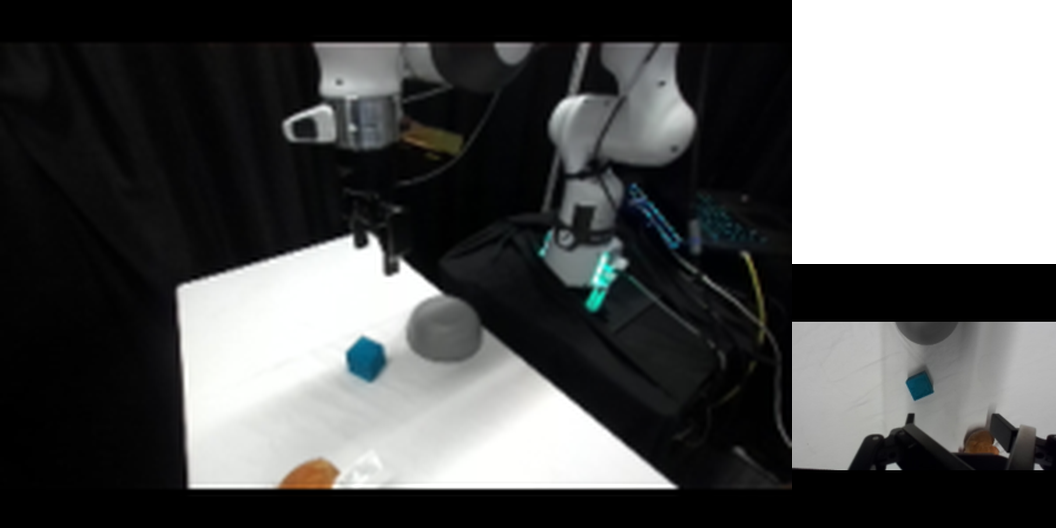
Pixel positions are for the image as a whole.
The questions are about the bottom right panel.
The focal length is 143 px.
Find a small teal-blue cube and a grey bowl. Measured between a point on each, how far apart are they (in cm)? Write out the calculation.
Small teal-blue cube: at (919, 386), depth ≈ 36.0 cm
Grey bowl: at (926, 330), depth ≈ 36.2 cm
Gap in the image plane ≈ 14.2 cm
Depth gap = 36.2 − 36.0 = 0.2 cm
Total distance = √(gap in the image plane² + depth gap²) = √(14.2² + 0.2²) = 14.2 cm
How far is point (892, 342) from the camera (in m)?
0.38
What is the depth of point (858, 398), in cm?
41.9
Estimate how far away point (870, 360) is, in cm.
38.8
